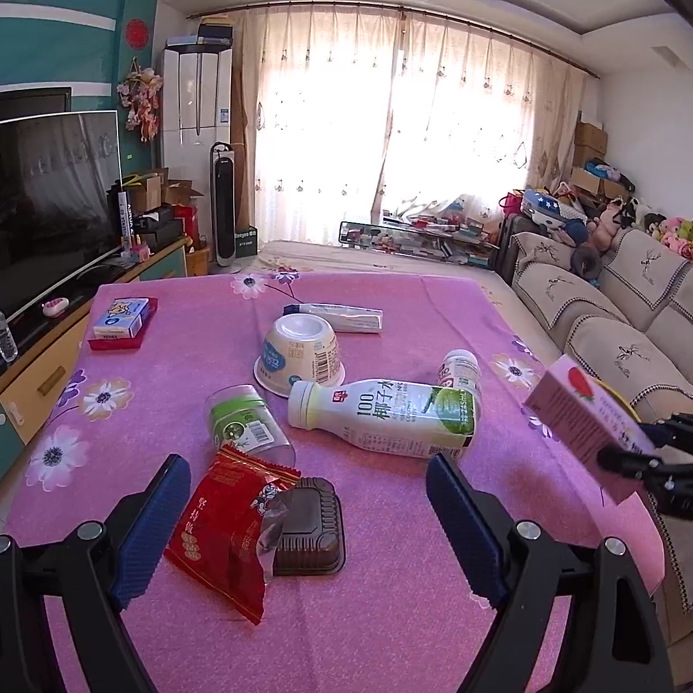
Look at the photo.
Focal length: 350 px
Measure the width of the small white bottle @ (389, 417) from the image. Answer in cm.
My estimate is 5.7 cm.
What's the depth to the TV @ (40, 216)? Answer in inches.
It's 44.0 in away.
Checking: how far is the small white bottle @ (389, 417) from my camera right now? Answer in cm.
Roughly 24.7 cm from the viewpoint.
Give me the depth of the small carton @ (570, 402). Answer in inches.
It's about 7.5 in away.
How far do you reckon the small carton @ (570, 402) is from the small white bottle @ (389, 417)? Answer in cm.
Approximately 13.9 cm.
